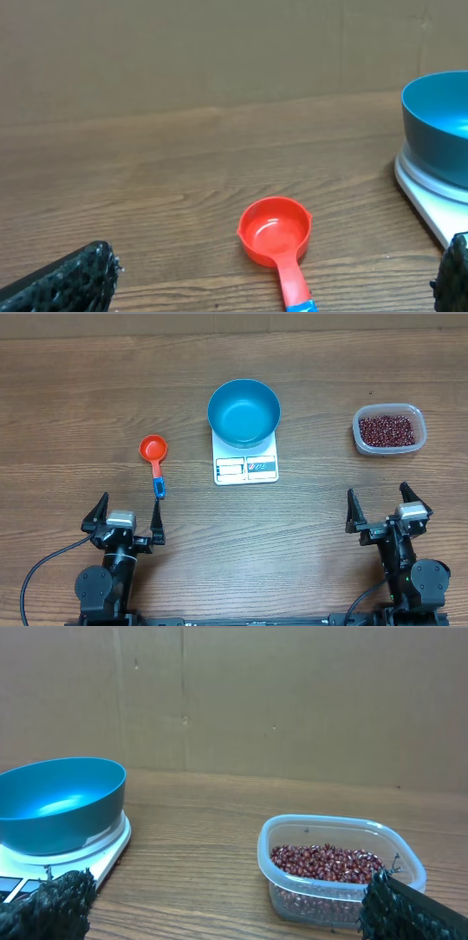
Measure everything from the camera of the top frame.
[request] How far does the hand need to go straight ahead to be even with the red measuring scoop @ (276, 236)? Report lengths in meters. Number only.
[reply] 0.171
